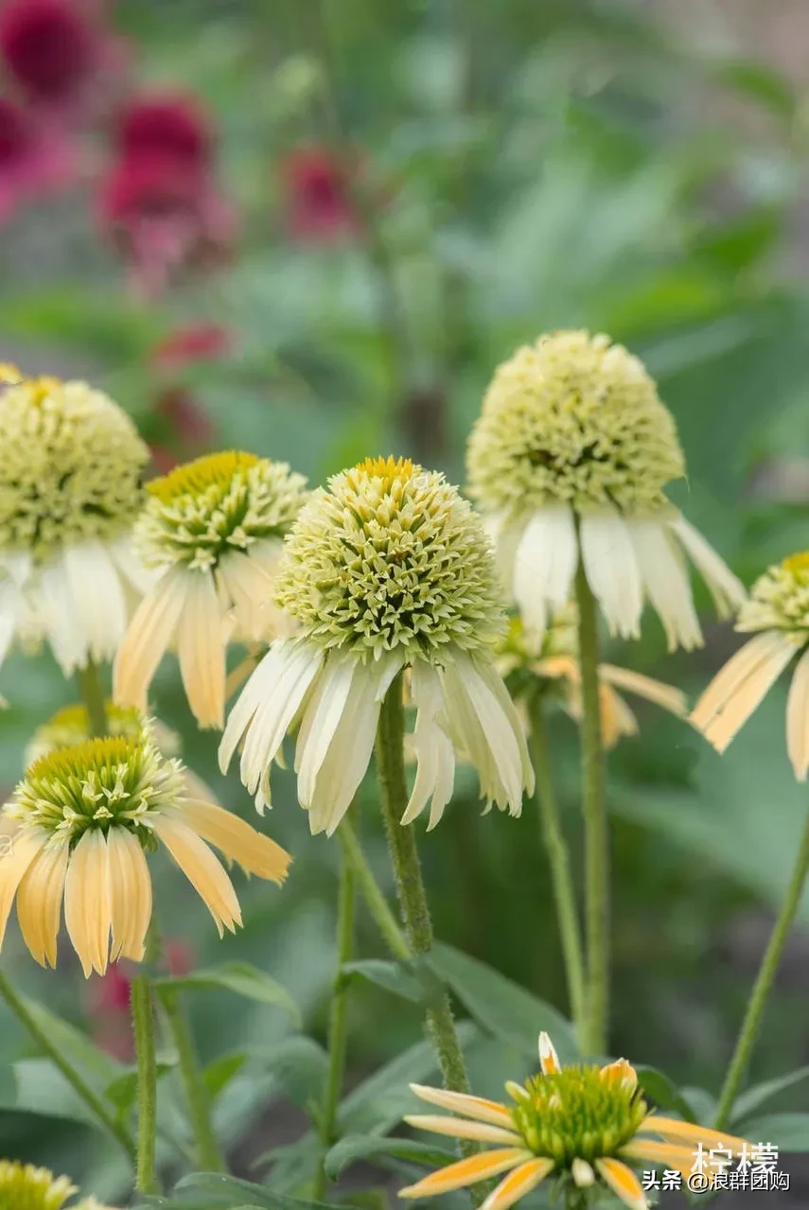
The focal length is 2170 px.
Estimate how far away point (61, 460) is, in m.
0.493
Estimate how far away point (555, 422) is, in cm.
48.7
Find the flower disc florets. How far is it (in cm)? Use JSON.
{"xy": [392, 565], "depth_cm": 41.8}
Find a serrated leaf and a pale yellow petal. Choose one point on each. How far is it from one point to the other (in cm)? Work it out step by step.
Serrated leaf: at (237, 985), depth ≈ 47.2 cm
Pale yellow petal: at (202, 651), depth ≈ 46.5 cm
Offset in the image plane ≈ 7.3 cm
Depth offset = 47.2 − 46.5 = 0.7 cm
Total distance = √(offset in the image plane² + depth offset²) = √(7.3² + 0.7²) = 7.3 cm
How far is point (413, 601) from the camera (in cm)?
41.6
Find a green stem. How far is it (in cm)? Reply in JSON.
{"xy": [593, 823], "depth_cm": 49.2}
